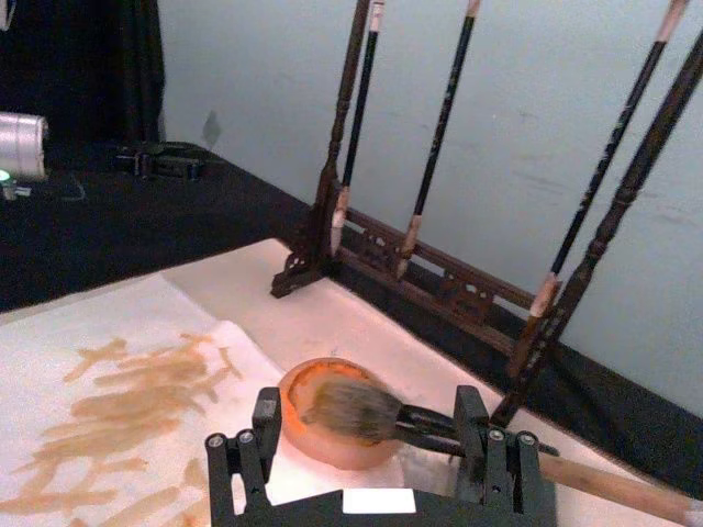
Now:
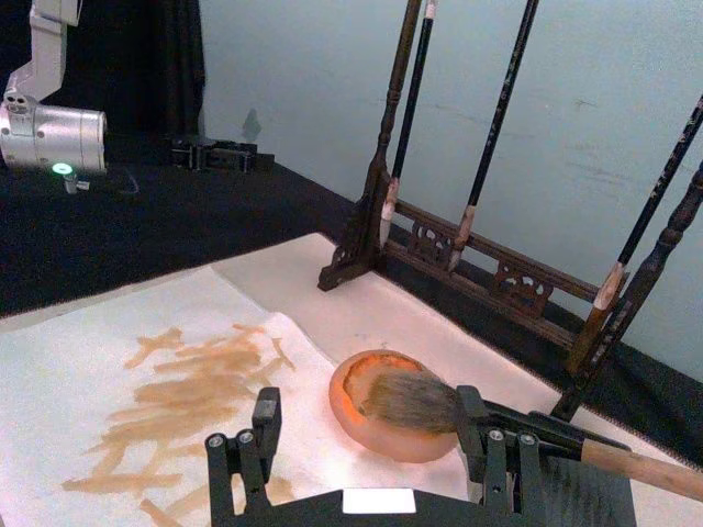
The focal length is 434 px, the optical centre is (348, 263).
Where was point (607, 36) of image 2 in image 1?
[548, 52]
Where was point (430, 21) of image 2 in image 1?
[375, 34]
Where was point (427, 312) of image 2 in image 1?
[379, 318]
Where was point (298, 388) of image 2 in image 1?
[244, 397]
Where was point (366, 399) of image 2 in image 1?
[310, 407]
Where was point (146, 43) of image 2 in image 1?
[101, 41]
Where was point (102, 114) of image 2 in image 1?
[42, 119]
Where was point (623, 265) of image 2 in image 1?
[556, 274]
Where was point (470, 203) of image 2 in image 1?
[416, 213]
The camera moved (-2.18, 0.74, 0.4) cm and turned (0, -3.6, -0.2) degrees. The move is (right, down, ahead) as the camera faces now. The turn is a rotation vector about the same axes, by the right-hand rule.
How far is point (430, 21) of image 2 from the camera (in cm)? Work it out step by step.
Match in image 1: (375, 34)
Lens distortion: small
Corrected for the turn = (375, 34) rotated by (0, 3.6, 0.2) degrees = (403, 33)
Shift in x = 403 - 430 = -27 px
Pixels from centre = 403 - 348 = 55 px
Depth = (focal length * move right - pixels from centre * move ahead) / shift = (434 * (-2.18) - 55 * 0.4) / (-27) = (-946.12 - 22) / (-27) = -968.12 / (-27) = 35.9 cm
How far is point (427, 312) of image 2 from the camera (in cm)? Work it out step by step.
Match in image 1: (379, 318)
Lens distortion: small
Corrected for the turn = (379, 318) rotated by (0, 3.6, 0.2) degrees = (406, 319)
Shift in x = 406 - 427 = -21 px
Pixels from centre = 406 - 348 = 58 px
Depth = (focal length * move right - pixels from centre * move ahead) / shift = (434 * (-2.18) - 58 * 0.4) / (-21) = (-946.12 - 23.2) / (-21) = -969.32 / (-21) = 46.2 cm
